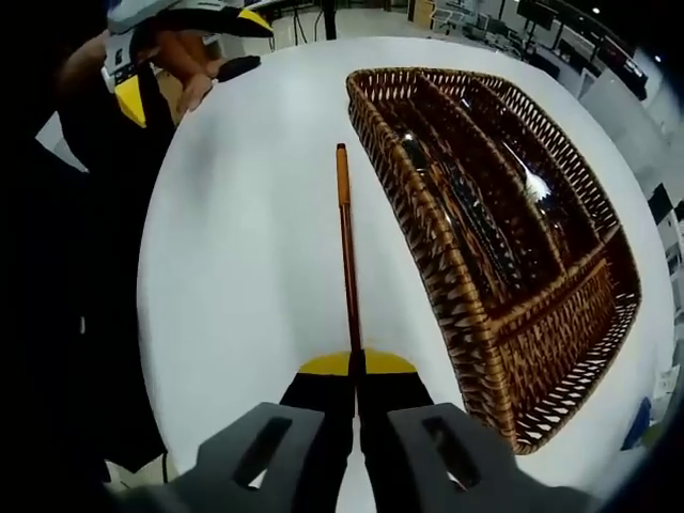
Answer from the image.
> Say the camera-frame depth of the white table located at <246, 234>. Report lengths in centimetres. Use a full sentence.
The camera is separated from the white table located at <246, 234> by 17.2 centimetres.
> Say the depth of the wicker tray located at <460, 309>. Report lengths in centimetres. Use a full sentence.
The camera is separated from the wicker tray located at <460, 309> by 11.1 centimetres.
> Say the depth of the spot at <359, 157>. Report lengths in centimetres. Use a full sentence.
The camera is separated from the spot at <359, 157> by 20.1 centimetres.
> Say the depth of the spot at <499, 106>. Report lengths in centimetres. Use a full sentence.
The camera is separated from the spot at <499, 106> by 18.2 centimetres.
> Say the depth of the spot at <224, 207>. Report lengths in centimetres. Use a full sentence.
The camera is separated from the spot at <224, 207> by 18.3 centimetres.
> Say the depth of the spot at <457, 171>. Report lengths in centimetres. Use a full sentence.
The camera is separated from the spot at <457, 171> by 18.5 centimetres.
